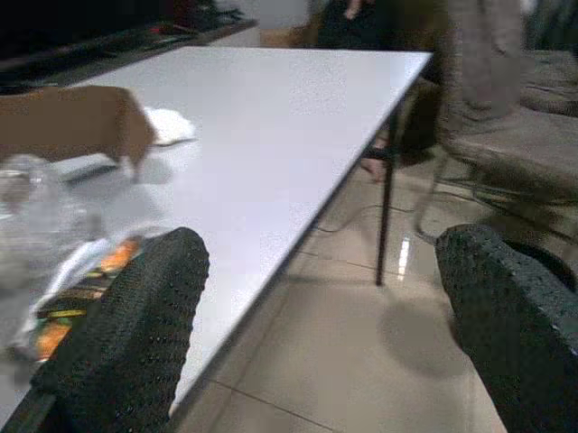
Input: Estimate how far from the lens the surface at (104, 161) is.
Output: It's roughly 40.7 cm from the lens.
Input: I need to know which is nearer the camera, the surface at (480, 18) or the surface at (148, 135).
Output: Going with the surface at (148, 135).
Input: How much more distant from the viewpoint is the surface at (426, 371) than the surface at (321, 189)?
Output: By about 55.6 cm.
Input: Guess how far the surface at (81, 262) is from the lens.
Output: 24.5 cm from the camera.
